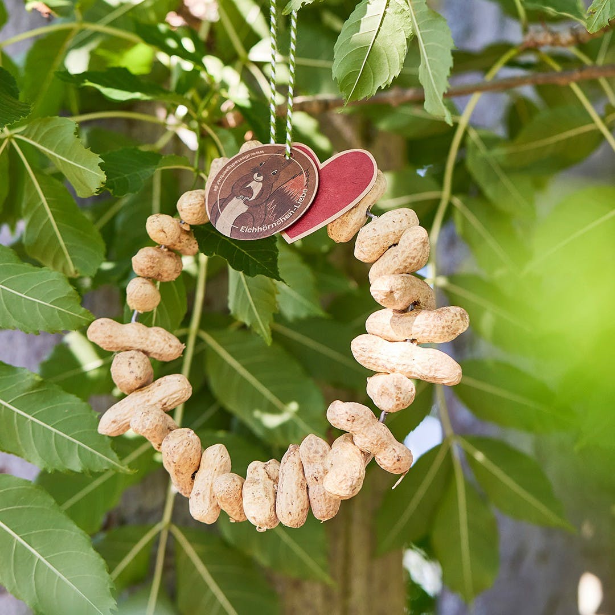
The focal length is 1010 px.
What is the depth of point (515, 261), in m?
0.643
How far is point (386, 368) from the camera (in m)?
0.419
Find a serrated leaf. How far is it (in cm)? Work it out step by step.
Location: (121, 85)
Edge pixels: (57, 74), (185, 99)
Apparent size = √((185 − 57)² + (99 − 74)²) = 130 px
Physical size ≈ 6.5 cm
Depth = focal length × physical size / apparent size = 1010 × 6.5 / 130 = 50.5 cm
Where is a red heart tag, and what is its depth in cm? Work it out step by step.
Location: (335, 189)
Edge pixels: (289, 243), (365, 151)
Apparent size = √((365 − 289)² + (243 − 151)²) = 119 px
Physical size ≈ 5.1 cm
Depth = focal length × physical size / apparent size = 1010 × 5.1 / 119 = 43.3 cm
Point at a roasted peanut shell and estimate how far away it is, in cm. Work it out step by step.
Location: (406, 359)
Edge pixels: (351, 345), (460, 374)
Apparent size = √((460 − 351)² + (374 − 345)²) = 113 px
Physical size ≈ 4.6 cm
Depth = focal length × physical size / apparent size = 1010 × 4.6 / 113 = 41.1 cm
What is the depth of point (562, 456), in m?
0.863
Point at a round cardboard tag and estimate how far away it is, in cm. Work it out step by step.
Location: (261, 192)
Edge pixels: (209, 217), (315, 164)
Apparent size = √((315 − 209)² + (217 − 164)²) = 119 px
Physical size ≈ 5.1 cm
Depth = focal length × physical size / apparent size = 1010 × 5.1 / 119 = 43.3 cm
